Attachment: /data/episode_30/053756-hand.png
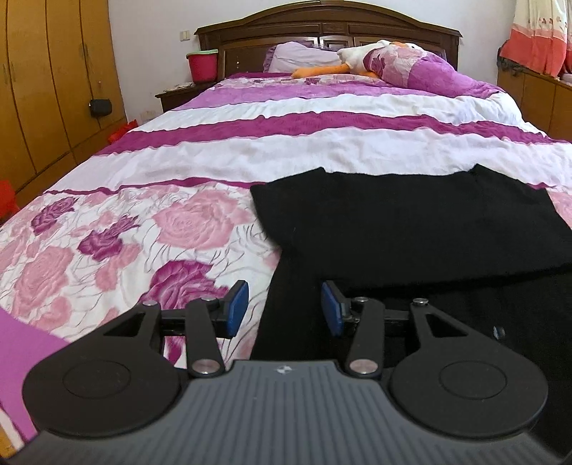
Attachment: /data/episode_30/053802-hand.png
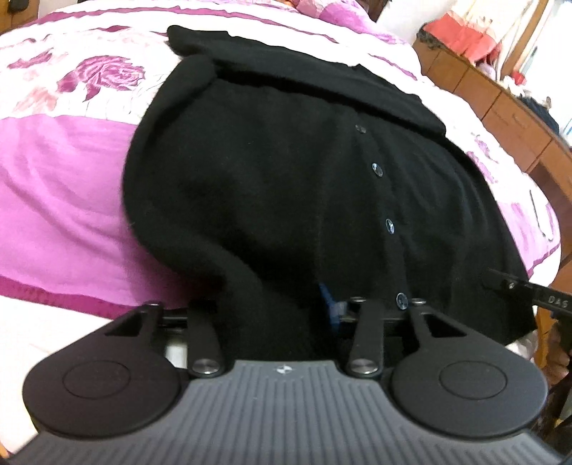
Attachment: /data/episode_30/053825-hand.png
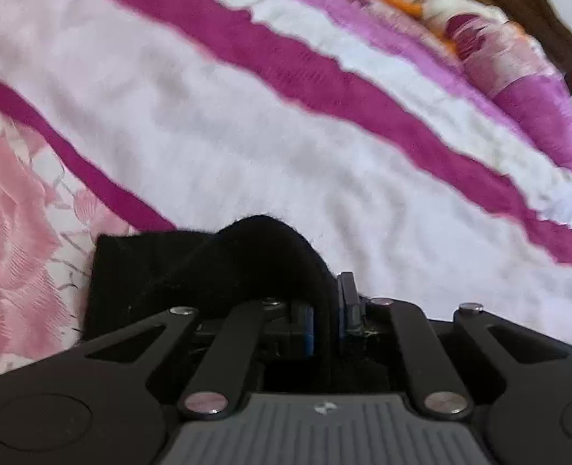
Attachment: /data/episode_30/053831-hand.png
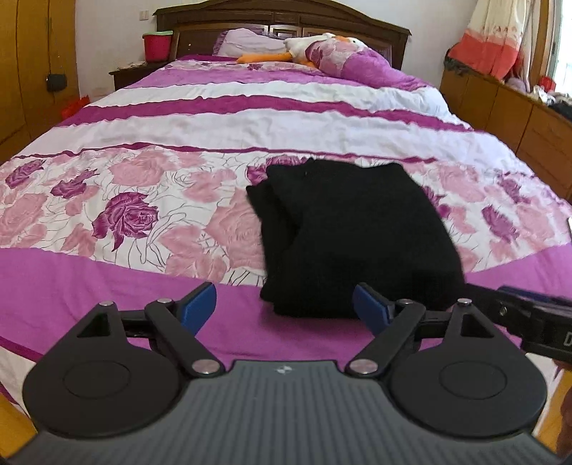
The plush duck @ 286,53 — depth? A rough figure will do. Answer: 1437mm from the camera.
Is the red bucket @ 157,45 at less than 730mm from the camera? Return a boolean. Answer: false
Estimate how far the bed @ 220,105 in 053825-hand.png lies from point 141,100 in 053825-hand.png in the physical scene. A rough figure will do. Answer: Somewhere around 59mm.
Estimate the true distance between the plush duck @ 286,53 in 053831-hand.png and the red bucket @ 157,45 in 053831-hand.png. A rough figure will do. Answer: I get 1047mm.
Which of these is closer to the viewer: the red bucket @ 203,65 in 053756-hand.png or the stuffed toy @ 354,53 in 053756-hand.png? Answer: the stuffed toy
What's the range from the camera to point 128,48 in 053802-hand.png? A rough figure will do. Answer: I'd say 228mm.
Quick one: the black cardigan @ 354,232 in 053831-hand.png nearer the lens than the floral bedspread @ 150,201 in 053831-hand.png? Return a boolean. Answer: true
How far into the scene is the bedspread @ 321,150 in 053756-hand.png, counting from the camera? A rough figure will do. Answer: Looks like 425mm.
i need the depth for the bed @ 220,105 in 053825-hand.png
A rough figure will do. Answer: 274mm or so.
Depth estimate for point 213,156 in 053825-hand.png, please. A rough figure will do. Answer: 243mm from the camera.
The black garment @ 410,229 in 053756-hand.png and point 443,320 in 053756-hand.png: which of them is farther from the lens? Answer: Looks like the black garment @ 410,229 in 053756-hand.png.
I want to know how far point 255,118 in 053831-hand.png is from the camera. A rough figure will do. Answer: That's 546mm.
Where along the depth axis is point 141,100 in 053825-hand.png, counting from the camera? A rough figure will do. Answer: The camera is 238mm from point 141,100 in 053825-hand.png.
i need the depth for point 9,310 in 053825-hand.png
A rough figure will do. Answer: It's about 126mm away.
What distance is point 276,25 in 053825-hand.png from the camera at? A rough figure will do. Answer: Roughly 494mm from the viewpoint.
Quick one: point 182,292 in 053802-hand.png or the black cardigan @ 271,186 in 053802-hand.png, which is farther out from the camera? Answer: Probably the black cardigan @ 271,186 in 053802-hand.png.
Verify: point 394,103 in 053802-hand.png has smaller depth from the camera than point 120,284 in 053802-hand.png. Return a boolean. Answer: false
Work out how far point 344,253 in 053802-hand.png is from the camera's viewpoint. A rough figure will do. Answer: Looks like 156mm.
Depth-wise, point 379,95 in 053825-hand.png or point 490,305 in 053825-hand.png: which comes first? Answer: Point 490,305 in 053825-hand.png is nearer.
